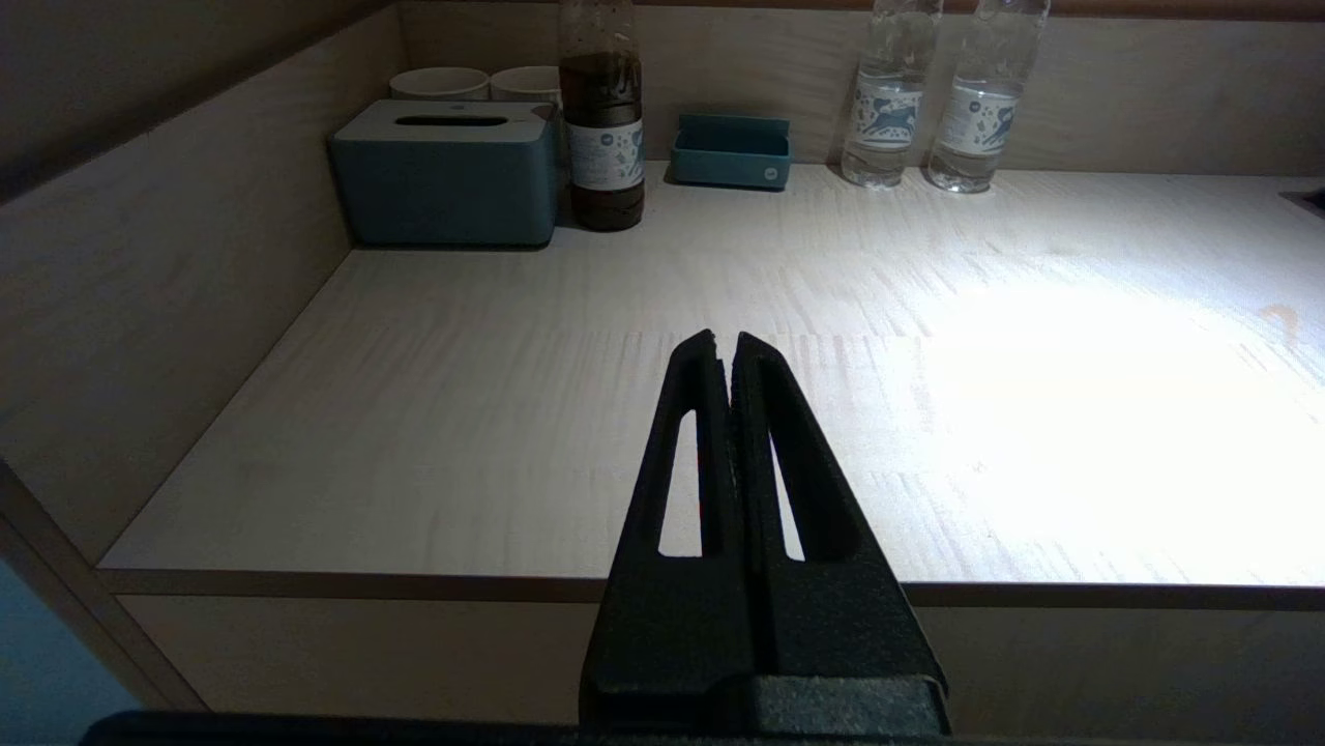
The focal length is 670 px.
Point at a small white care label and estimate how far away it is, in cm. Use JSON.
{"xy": [605, 148], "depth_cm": 54.1}
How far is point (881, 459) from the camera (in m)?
0.374
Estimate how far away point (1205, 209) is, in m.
0.656
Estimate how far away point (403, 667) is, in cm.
35.4
